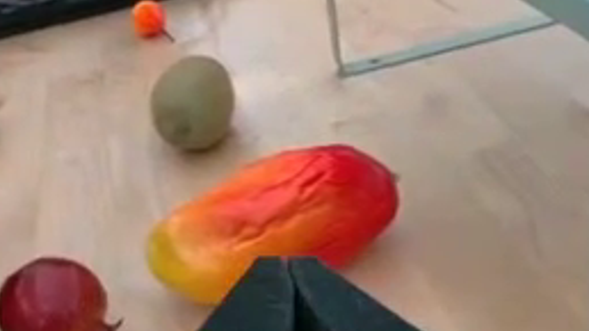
Tell me the distance from the viewpoint to the spot at x=17, y=302. Measure in cm. Roughly is fine.
Answer:
31 cm
Tell me the distance from the viewpoint to the spot at x=491, y=131. Measure in cm. Roughly is fine.
Answer:
45 cm
Tell me the distance from the viewpoint to the spot at x=160, y=197. Measure in cm. Roughly is fine.
Answer:
43 cm
Tell me the distance from the viewpoint to the spot at x=585, y=71. Measure in cm. Roughly is fine.
Answer:
49 cm
